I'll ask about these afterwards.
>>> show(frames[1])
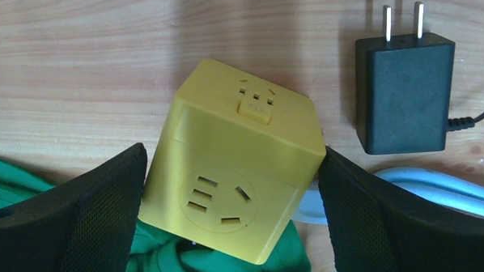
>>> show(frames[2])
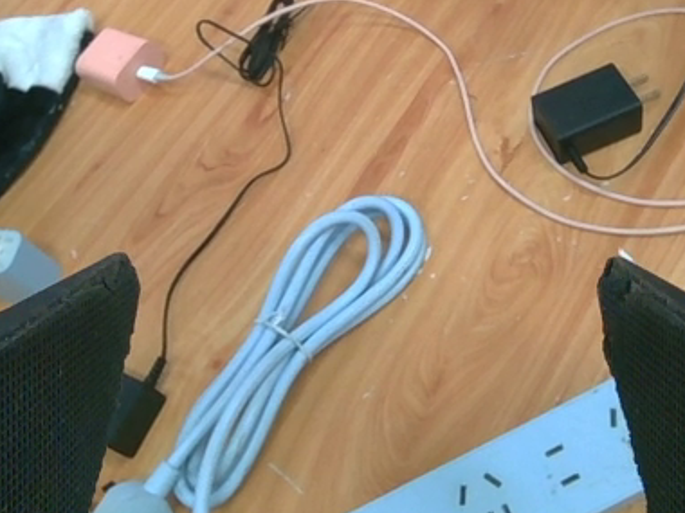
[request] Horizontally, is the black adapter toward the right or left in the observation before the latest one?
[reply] Right
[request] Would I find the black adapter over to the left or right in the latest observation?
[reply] Right
